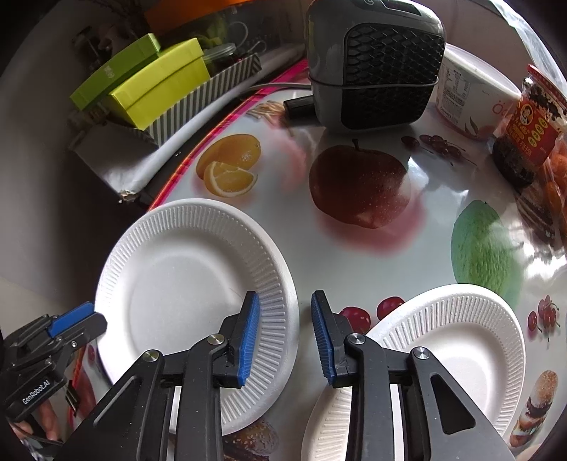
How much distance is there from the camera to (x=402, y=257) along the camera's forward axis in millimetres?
129

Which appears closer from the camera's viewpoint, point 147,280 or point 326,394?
point 326,394

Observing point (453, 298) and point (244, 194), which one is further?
point (244, 194)

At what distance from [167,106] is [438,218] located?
359 mm

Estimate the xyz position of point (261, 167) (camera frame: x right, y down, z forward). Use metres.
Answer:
(-0.018, -0.063, 0.179)

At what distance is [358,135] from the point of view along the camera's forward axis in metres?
0.18

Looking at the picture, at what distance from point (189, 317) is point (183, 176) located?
13.7cm

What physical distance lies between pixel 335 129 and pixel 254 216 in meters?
0.10

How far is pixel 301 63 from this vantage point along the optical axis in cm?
28.0

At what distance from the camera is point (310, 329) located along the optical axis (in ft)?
0.40

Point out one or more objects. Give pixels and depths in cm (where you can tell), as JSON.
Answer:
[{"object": "grey heater", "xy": [376, 64], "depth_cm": 10.1}, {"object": "white tub", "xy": [468, 96]}, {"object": "table", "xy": [354, 270], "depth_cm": 13.2}, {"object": "sauce jar", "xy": [532, 124]}]

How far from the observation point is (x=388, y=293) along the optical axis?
12.2 cm

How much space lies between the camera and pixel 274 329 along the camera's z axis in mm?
117

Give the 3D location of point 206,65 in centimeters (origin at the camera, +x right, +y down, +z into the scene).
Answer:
(-12.3, -28.0, 24.9)

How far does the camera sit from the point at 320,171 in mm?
167

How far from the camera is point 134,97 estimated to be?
0.20 meters

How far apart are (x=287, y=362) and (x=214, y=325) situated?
0.05 metres

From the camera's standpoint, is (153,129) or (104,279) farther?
(153,129)
